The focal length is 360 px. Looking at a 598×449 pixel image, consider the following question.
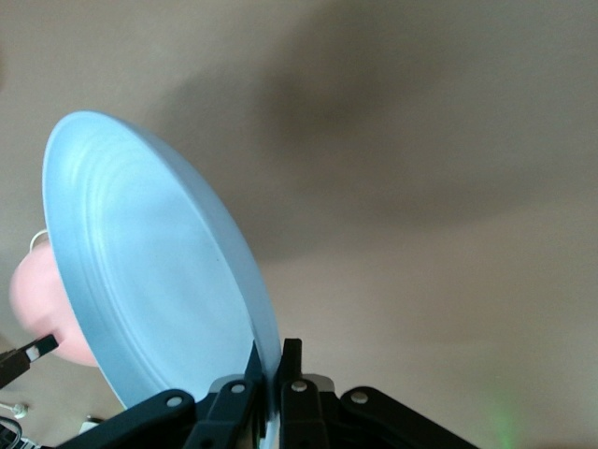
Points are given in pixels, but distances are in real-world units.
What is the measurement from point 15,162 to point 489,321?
0.575m

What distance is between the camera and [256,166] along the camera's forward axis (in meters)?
0.346

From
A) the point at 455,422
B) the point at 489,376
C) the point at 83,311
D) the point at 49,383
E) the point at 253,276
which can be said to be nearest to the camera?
the point at 253,276

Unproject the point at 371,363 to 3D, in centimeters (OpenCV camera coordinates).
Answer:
(9.3, 18.2, 47.7)

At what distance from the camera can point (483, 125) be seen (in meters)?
0.268

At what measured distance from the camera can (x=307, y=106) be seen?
0.298 meters

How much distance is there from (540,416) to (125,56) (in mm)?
613

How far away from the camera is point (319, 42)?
0.880 feet

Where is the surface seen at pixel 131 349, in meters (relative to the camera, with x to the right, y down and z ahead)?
(-0.118, 0.086, 0.250)

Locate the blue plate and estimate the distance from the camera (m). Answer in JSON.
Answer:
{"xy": [149, 270], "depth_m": 0.229}

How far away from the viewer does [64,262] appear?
24.1 centimetres

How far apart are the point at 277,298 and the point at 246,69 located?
0.877 feet

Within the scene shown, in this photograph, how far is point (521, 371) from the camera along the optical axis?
1.346 feet

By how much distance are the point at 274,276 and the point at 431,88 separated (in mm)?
262

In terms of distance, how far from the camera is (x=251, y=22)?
27.2 centimetres

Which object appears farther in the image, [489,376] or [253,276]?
[489,376]

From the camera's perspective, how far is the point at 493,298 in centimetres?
36.1

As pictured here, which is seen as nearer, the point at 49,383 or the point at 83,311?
the point at 83,311
